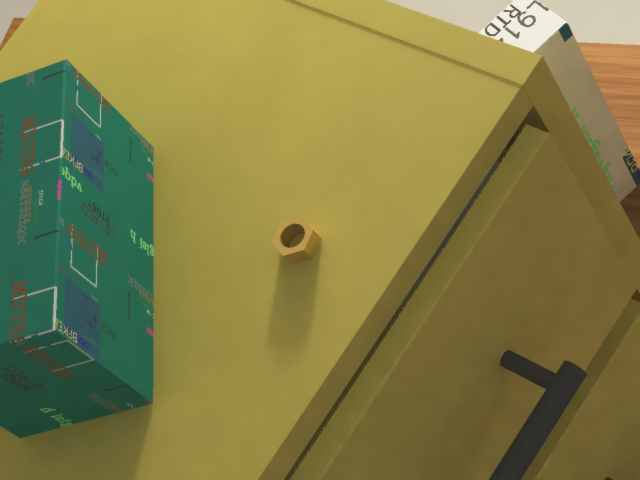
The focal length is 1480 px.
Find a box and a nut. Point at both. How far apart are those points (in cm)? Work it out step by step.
Box: at (72, 254), depth ≈ 55.9 cm
Nut: at (290, 233), depth ≈ 59.5 cm
Offset in the image plane ≈ 8.2 cm
Depth offset = 59.5 − 55.9 = 3.6 cm
Straight-line distance = √(offset in the image plane² + depth offset²) = √(8.2² + 3.6²) = 9.0 cm
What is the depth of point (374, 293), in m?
0.568
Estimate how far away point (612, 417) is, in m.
0.736
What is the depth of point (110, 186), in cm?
60.4
